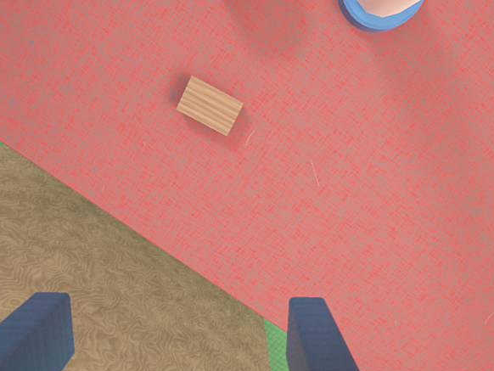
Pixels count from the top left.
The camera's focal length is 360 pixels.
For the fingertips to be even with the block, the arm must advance 28.9 centimeters.
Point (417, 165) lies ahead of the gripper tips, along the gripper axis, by 32.4 centimeters.
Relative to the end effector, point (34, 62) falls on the left.
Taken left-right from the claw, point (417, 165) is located 23.3 centimeters to the right.
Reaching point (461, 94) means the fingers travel 27.4 centimeters to the right, 9.4 centimeters up and 32.2 centimeters forward.
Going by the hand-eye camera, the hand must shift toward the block up.
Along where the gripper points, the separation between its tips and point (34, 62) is 32.0 centimeters.
